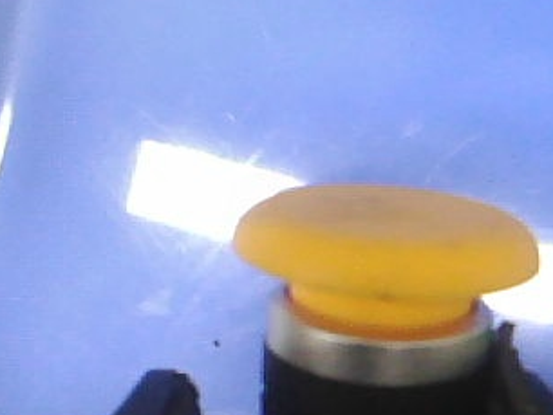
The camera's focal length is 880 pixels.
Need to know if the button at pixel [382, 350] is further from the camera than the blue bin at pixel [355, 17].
No.
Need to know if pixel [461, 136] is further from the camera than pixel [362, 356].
Yes.
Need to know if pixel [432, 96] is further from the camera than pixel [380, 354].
Yes.
